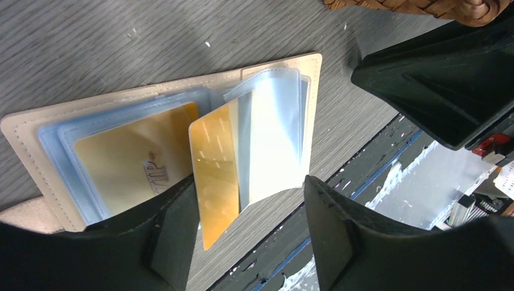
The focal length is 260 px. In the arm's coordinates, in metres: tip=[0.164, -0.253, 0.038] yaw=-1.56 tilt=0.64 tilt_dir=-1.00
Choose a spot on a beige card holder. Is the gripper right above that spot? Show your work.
Beige card holder: pixel (20, 124)
Spot straight below the gripper: (245, 172)
Gap right in the image ≈ -0.090 m
Gap up in the image ≈ 0.047 m
Image right, in the arm's axes = (cos(yaw), sin(yaw)) = (cos(-1.56), sin(-1.56)) = (0.011, -1.000)
Image up, in the arm's axes = (-sin(yaw), cos(yaw)) = (1.000, 0.011)
Move = gap right × image right + gap up × image up = -0.090 × (0.011, -1.000) + 0.047 × (1.000, 0.011) = (0.046, 0.091) m
Target = tip + move = (0.164, -0.253) + (0.046, 0.091) = (0.210, -0.162) m
Length of the move = √(0.046² + 0.091²) = 0.102 m
Lined up (within 0.02 m)? 0.102 ≥ 0.02, so no
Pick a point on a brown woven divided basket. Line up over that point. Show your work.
Brown woven divided basket: pixel (473, 12)
Spot straight below the gripper: (245, 172)
Gap right in the image ≈ 0.057 m
Gap up in the image ≈ 0.086 m
Image right, in the arm's axes = (cos(yaw), sin(yaw)) = (cos(-1.56), sin(-1.56)) = (0.011, -1.000)
Image up, in the arm's axes = (-sin(yaw), cos(yaw)) = (1.000, 0.011)
Move = gap right × image right + gap up × image up = 0.057 × (0.011, -1.000) + 0.086 × (1.000, 0.011) = (0.087, -0.056) m
Target = tip + move = (0.164, -0.253) + (0.087, -0.056) = (0.251, -0.309) m
Length of the move = √(0.087² + (-0.056)²) = 0.103 m
Already lined up (within 0.02 m)? 0.103 ≥ 0.02, so no
